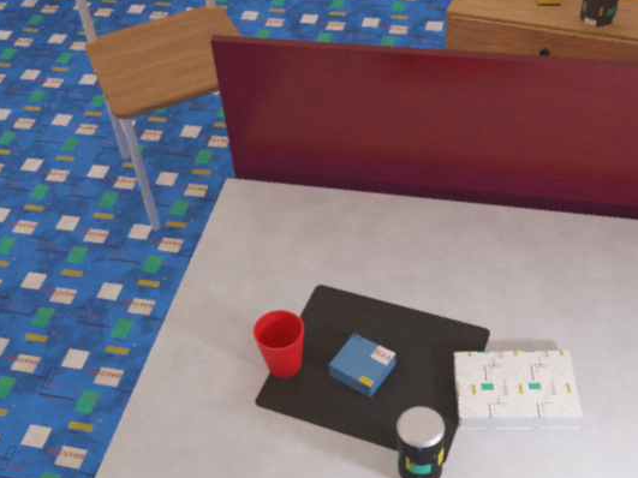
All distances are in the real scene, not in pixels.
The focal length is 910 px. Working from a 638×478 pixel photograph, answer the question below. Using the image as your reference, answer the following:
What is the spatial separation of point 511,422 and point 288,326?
38.4 centimetres

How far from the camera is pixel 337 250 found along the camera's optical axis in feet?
5.580

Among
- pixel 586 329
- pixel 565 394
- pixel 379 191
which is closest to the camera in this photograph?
pixel 565 394

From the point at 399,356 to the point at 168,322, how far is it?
41.3cm

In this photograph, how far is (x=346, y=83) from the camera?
170.8 cm

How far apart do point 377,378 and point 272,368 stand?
0.570ft

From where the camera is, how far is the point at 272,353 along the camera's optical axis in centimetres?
144.5

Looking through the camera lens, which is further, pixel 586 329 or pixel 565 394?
pixel 586 329

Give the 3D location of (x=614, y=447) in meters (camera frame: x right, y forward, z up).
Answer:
(0.443, 1.377, -0.312)

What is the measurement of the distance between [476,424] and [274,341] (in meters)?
0.356

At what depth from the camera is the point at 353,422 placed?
56.57 inches

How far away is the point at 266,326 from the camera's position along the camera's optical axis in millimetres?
1496

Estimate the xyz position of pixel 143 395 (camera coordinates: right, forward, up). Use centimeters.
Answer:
(-29.1, 150.1, -26.0)

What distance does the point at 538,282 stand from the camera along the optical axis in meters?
1.611

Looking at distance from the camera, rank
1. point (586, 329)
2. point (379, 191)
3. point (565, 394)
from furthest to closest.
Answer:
point (379, 191)
point (586, 329)
point (565, 394)

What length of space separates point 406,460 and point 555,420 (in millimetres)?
254

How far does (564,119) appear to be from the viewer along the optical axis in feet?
5.438

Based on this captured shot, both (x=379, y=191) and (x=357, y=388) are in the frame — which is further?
(x=379, y=191)

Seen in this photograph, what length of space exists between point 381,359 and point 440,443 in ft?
0.749

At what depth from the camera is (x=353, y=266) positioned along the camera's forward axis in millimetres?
1670

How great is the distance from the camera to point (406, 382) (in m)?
1.482

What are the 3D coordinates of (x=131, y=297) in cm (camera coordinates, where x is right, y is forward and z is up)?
(-53.8, 259.0, -16.7)
